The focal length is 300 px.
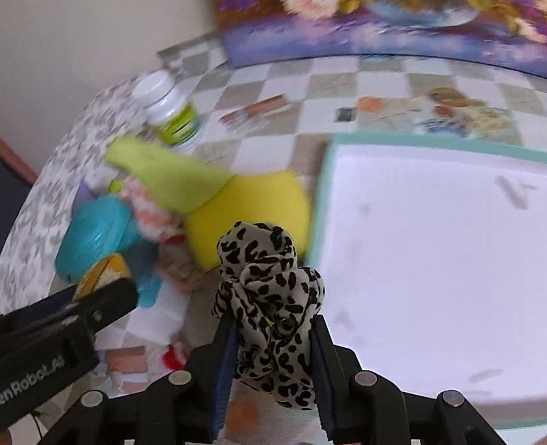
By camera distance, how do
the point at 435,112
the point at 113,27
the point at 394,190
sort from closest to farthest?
the point at 394,190 < the point at 435,112 < the point at 113,27

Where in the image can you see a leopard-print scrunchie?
(268, 289)

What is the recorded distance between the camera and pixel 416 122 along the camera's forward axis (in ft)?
0.928

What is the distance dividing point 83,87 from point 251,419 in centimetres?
90.6

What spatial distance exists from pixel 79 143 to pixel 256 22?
0.434m

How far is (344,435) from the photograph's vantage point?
0.197 ft

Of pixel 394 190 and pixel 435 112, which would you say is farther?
pixel 435 112

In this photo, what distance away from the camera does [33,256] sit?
0.378 metres

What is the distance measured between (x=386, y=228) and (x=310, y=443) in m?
0.178

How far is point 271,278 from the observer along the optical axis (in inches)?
4.49

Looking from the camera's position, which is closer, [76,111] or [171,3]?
[171,3]

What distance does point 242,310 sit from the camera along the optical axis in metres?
0.109

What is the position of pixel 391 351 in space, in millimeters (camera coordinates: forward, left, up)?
(182, -84, -90)

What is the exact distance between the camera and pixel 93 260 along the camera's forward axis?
19.5 cm

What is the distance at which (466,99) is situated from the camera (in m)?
0.281

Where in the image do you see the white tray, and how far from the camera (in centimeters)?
(454, 267), 19.7 centimeters

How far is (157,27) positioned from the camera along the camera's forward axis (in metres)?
0.500

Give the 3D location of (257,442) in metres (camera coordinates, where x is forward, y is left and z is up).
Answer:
(0.173, 0.011, -0.162)

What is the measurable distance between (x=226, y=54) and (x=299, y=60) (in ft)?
0.504
